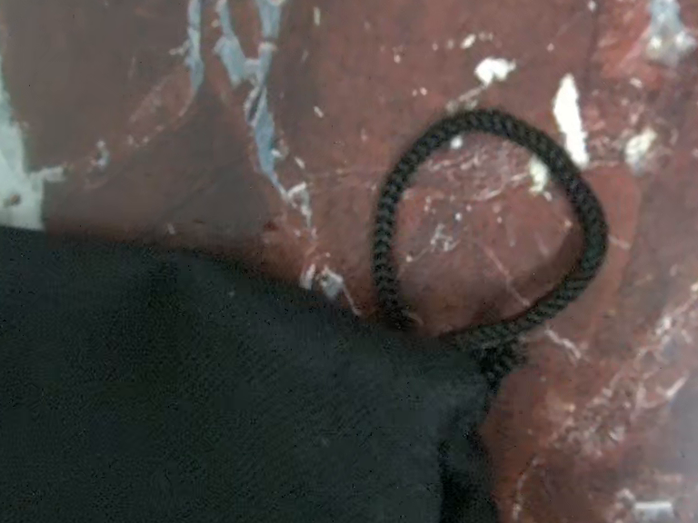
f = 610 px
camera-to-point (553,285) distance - 0.096 m
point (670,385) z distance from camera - 0.092 m
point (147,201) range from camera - 0.119 m
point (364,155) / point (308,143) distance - 0.011 m
